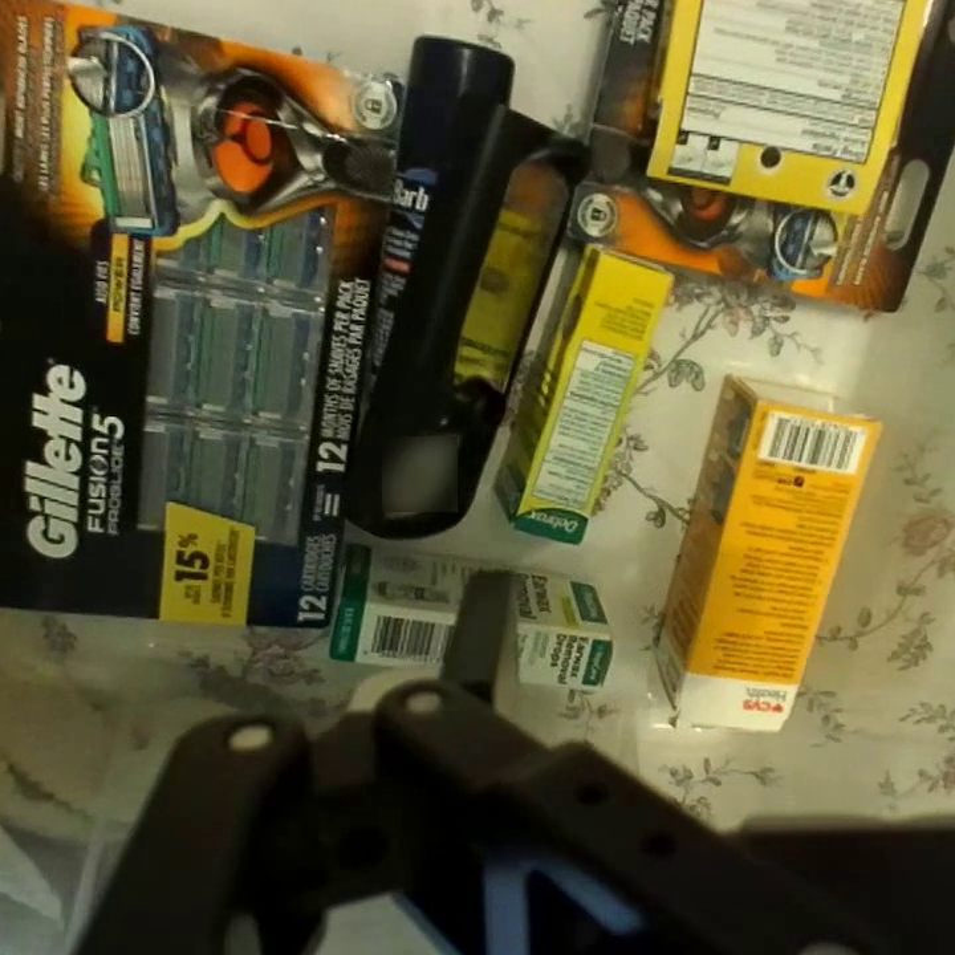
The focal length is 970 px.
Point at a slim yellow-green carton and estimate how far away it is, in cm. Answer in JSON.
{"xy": [588, 398], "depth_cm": 33.9}
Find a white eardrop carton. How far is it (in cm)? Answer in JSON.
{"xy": [409, 610], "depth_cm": 35.2}
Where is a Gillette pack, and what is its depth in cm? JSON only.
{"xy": [51, 265], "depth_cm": 30.9}
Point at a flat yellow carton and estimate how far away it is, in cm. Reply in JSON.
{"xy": [787, 92], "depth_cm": 31.1}
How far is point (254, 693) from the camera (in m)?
0.395
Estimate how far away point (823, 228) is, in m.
0.354
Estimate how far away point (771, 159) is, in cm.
32.0
